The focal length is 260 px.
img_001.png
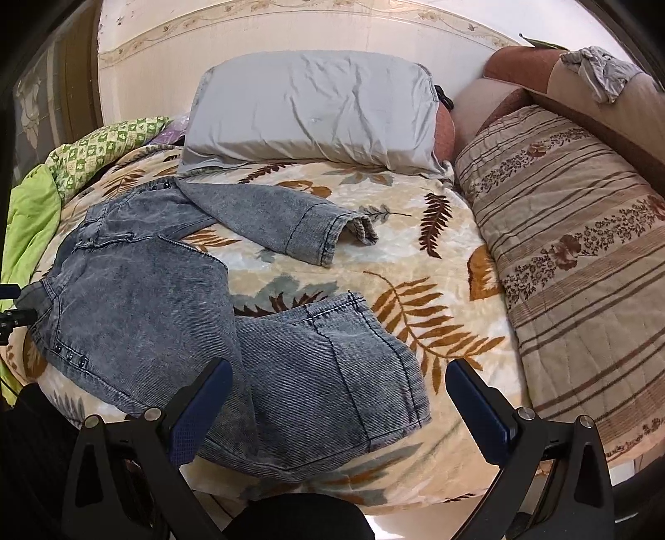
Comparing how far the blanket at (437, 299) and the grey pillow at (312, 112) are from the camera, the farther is the grey pillow.
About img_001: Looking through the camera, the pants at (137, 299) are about 23.4 centimetres away.
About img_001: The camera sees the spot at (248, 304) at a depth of 27.6 centimetres.
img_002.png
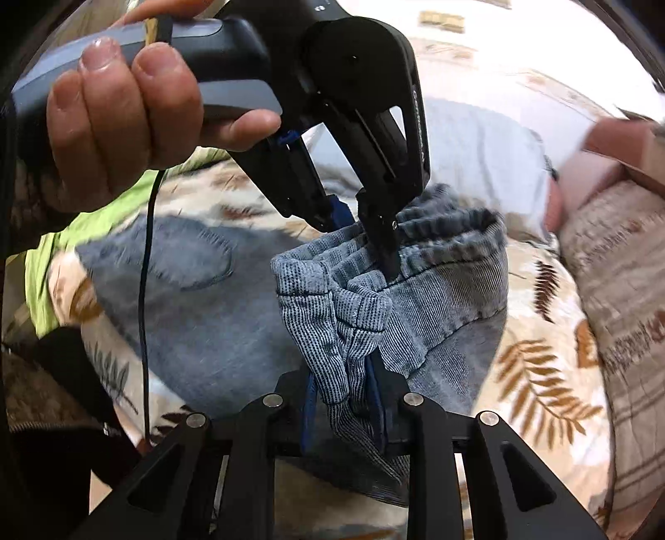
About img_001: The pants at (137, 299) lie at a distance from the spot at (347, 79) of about 62.3 centimetres.
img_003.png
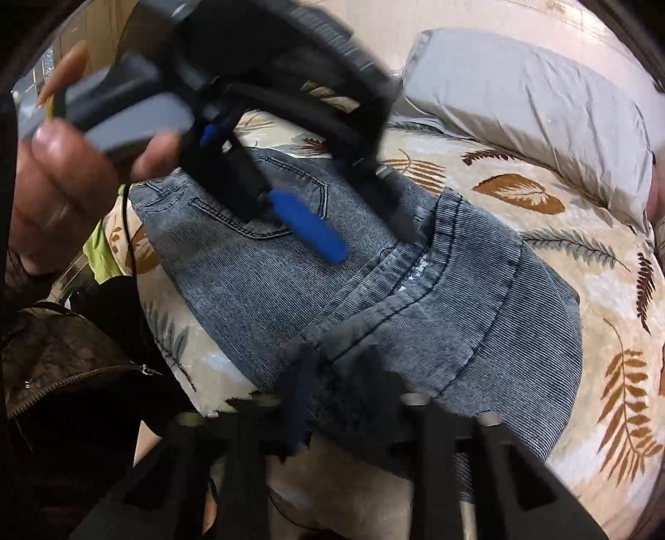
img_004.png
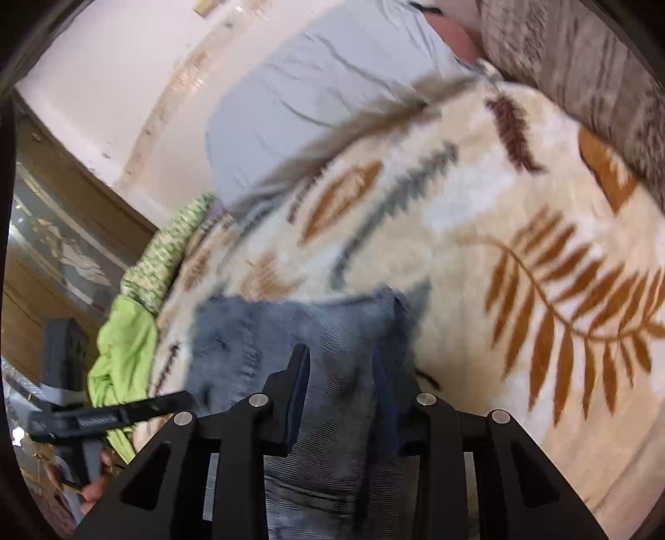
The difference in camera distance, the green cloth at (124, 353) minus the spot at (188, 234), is -25.4 centimetres.
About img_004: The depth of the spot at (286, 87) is 41.6 centimetres.
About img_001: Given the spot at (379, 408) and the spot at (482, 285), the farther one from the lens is the spot at (482, 285).
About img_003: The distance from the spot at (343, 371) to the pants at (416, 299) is 6.7 centimetres.
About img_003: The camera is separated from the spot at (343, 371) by 13.8 centimetres.
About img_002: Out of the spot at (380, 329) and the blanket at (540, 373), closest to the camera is the spot at (380, 329).
